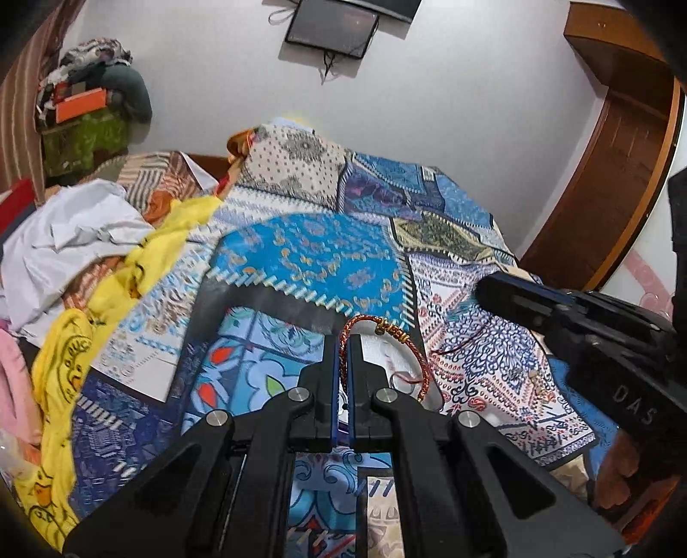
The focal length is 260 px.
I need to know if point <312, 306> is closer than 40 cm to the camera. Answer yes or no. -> yes
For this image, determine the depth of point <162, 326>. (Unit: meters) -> Looks like 0.191 m.
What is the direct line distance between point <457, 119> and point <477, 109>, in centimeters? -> Approximately 16.3 cm.
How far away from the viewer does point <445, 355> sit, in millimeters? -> Approximately 250 mm.
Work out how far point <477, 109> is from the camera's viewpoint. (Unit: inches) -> The camera is 47.8 in from point <477, 109>.
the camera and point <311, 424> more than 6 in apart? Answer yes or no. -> no
